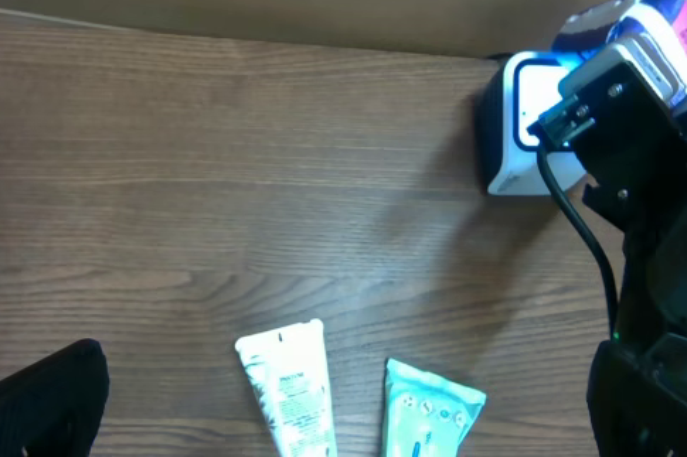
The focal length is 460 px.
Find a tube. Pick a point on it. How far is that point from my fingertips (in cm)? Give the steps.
Where the fingertips would meet: at (335, 366), depth ≈ 9.5 cm
Tube: at (284, 353), depth ≈ 38.4 cm
Forward = object depth - fingertip depth = 38.4 - 9.5 = 28.9 cm
Right of the fingertips ≈ -4.6 cm
Down from the fingertips ≈ 9.1 cm
Distance = sqrt(forward^2 + right^2 + down^2) = sqrt(28.9^2 + (-4.6)^2 + 9.1^2) = 30.6 cm
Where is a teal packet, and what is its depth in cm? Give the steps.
Pixel: (434, 406)
Edge pixels: (386, 407), (479, 411)
Size in the image = sqrt((479 - 386)^2 + (411 - 407)^2) = 93 px
True size ≈ 8.1 cm
Depth = focal length * true size / size in the image = 460 * 8.1 / 93 = 40.1 cm
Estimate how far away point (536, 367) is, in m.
0.432
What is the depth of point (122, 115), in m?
0.457
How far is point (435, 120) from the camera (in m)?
0.498
